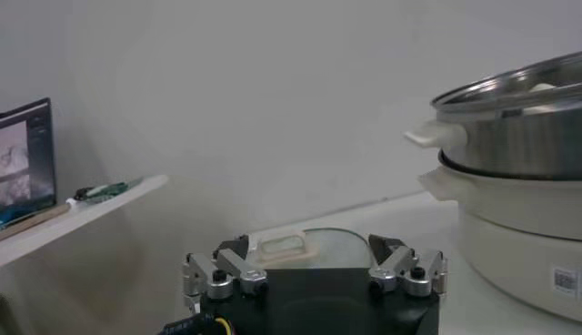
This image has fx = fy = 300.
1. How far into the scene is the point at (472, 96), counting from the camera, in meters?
0.421 meters.
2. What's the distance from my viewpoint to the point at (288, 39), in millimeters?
635 millimeters.
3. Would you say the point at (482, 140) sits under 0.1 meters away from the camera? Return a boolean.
False
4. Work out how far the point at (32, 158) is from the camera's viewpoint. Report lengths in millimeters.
685 millimeters.
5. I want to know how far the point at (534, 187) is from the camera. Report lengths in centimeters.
25.3 centimeters.
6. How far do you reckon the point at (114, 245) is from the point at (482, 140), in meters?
0.907 meters.
